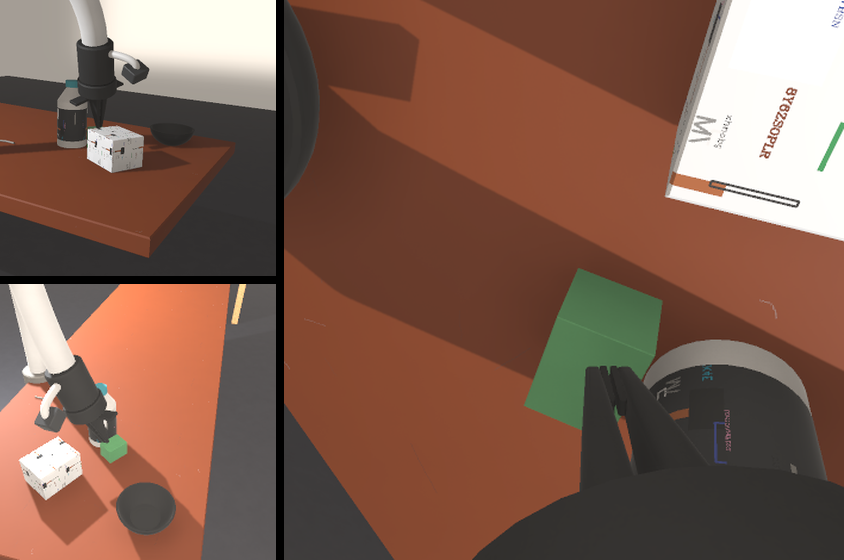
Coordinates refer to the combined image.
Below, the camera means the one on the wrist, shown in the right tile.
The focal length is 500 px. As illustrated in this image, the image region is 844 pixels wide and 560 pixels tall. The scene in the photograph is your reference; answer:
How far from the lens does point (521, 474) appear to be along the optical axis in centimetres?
26.7

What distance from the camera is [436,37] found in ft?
0.53

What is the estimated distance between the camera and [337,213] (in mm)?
208

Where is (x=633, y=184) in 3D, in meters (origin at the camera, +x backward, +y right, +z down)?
(-0.172, 0.024, -0.033)

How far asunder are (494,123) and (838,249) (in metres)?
0.12

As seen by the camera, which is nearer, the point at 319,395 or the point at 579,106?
the point at 579,106

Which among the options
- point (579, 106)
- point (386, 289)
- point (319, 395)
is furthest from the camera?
point (319, 395)

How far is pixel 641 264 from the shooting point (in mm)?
187

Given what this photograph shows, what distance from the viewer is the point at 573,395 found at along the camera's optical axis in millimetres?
181

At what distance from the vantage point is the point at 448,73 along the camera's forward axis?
16.7 cm

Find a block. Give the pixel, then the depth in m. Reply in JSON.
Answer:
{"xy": [595, 338], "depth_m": 0.166}

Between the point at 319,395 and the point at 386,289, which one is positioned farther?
the point at 319,395

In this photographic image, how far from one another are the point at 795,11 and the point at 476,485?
27.1cm

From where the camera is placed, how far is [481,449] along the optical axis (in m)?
0.27

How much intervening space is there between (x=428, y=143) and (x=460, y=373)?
112mm

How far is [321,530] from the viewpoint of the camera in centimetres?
177.1

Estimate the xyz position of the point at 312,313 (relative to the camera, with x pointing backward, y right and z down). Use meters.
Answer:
(-0.244, -0.128, 0.017)

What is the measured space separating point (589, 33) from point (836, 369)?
14.6cm
